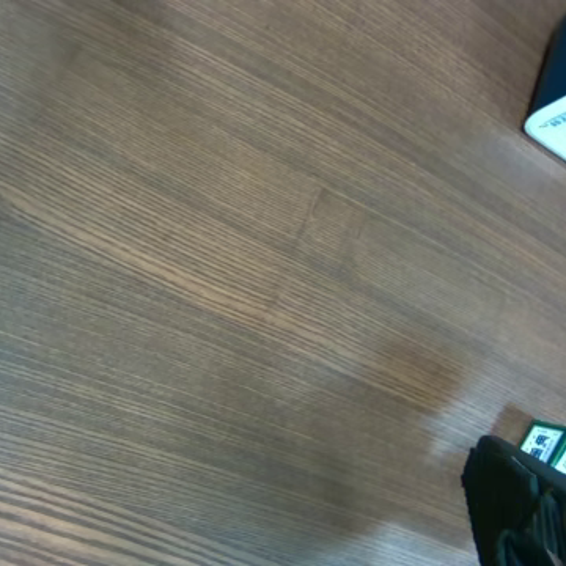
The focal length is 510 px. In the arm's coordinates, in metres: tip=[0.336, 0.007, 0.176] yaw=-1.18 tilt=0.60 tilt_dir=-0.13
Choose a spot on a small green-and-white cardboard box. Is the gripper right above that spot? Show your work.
Small green-and-white cardboard box: pixel (554, 442)
Going straight down, the gripper lands at: (97, 365)
Gap right in the image: about 0.312 m
Gap up in the image: about -0.060 m
Image right, in the arm's axes = (cos(yaw), sin(yaw)) = (cos(-1.18), sin(-1.18)) = (0.381, -0.925)
Image up, in the arm's axes = (-sin(yaw), cos(yaw)) = (0.925, 0.381)
Move = gap right * image right + gap up * image up = 0.312 * (0.381, -0.925) + (-0.060) * (0.925, 0.381) = (0.063, -0.311) m
New position = tip + move = (0.336, 0.007) + (0.063, -0.311) = (0.399, -0.304) m
Distance to move = sqrt(0.063^2 + (-0.311)^2) = 0.317 m
Lined up (within 0.02 m)? 0.317 >= 0.02, so no
